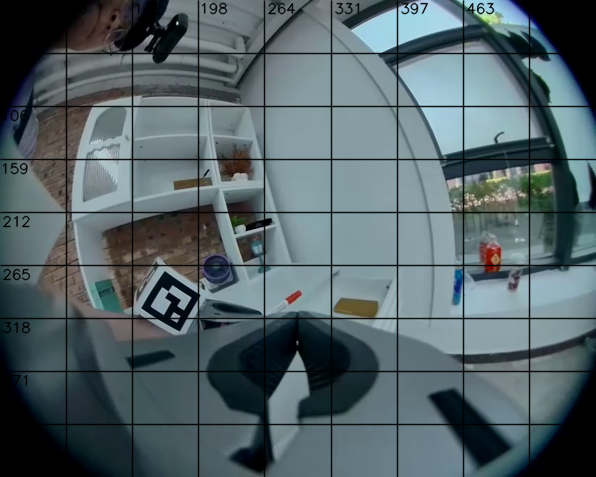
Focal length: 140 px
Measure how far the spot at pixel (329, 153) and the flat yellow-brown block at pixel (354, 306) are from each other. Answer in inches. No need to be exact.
27
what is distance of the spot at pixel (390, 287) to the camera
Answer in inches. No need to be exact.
13
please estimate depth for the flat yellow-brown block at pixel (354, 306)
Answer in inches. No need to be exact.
17
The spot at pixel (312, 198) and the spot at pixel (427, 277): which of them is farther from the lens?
spot at pixel (312, 198)
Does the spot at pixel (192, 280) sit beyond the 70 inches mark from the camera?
Nope.
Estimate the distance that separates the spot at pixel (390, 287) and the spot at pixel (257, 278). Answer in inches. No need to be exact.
23
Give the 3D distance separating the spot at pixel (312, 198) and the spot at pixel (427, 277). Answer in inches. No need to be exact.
27
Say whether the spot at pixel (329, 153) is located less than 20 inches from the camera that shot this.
Nope.
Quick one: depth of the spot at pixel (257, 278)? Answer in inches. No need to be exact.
27
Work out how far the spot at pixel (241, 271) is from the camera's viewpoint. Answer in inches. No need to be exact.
27
